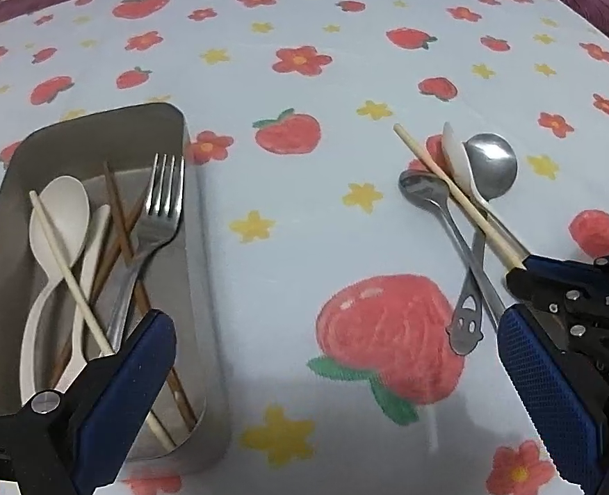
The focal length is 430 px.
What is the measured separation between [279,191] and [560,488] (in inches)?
9.58

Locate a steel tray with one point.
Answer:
[200, 278]

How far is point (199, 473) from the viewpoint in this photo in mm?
178

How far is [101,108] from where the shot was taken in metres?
0.34

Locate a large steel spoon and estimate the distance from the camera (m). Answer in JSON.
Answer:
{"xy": [492, 156], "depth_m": 0.262}

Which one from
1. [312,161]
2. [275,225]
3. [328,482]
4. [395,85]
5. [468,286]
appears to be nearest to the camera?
[328,482]

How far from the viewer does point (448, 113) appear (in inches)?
12.73

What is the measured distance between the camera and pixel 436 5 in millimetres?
458

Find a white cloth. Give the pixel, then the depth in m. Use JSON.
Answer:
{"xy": [339, 55], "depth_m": 0.376}

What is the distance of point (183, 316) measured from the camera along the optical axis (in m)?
0.23

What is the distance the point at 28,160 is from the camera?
0.24 metres

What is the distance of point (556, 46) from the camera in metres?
0.41

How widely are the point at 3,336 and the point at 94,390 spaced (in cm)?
16.3

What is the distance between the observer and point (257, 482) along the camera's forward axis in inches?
6.92

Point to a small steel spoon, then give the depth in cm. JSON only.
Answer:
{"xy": [423, 188], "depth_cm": 27.1}

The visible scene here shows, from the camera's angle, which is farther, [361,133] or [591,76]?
[591,76]

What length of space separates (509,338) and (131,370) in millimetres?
97

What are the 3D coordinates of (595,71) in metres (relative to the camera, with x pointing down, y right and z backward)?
(-0.193, 0.333, -0.376)

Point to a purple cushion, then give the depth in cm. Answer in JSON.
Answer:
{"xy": [596, 0], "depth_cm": 74.0}

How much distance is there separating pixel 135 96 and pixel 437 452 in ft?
1.17

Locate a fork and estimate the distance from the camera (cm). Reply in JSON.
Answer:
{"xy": [158, 201], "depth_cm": 26.1}

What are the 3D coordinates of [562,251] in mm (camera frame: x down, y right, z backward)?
(7, 167, -243)

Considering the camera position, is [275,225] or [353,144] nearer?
[275,225]
